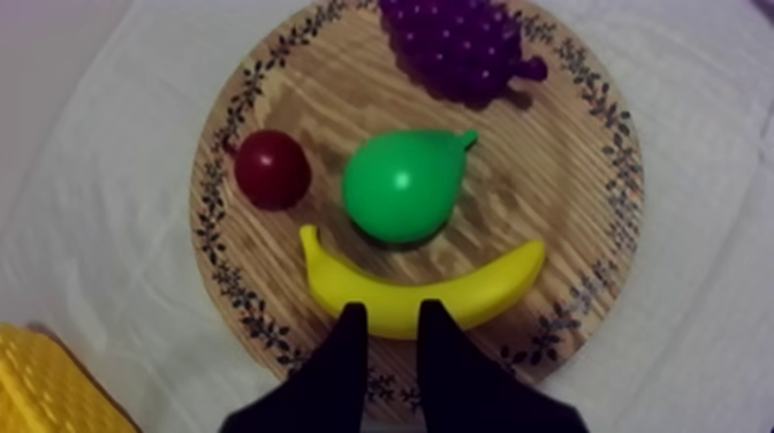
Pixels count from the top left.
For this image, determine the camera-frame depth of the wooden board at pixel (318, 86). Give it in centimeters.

33 centimeters

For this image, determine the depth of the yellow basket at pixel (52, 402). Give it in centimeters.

25 centimeters

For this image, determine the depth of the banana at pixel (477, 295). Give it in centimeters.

25 centimeters

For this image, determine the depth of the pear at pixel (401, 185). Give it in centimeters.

24 centimeters

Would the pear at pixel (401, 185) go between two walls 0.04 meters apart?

no

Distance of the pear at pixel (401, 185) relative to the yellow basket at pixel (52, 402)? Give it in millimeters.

306 millimeters

